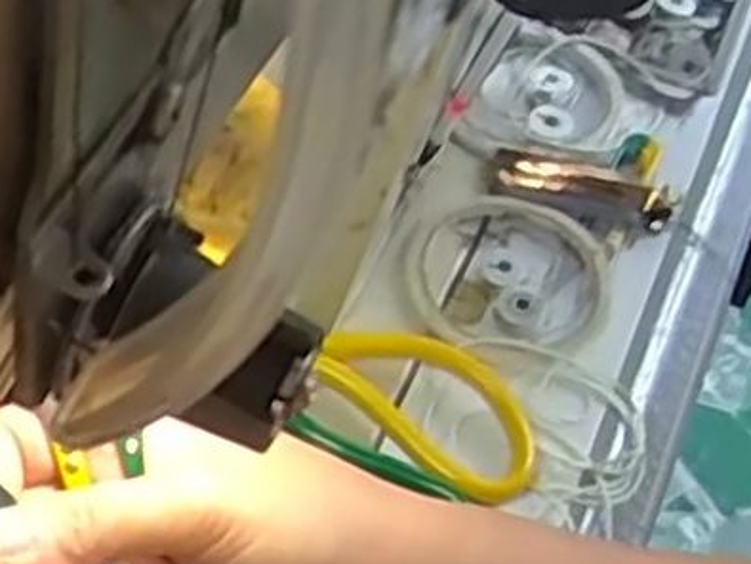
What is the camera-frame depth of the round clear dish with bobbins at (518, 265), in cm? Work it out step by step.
Opposite edges: (401, 273), (609, 273)
Physical size across the view: about 9.4 cm
Apparent size = 609 - 401 = 208 px
Focal length: about 1280 px
Distance from the camera = focal length * physical size / apparent size = 1280 * 9.4 / 208 = 57.8 cm
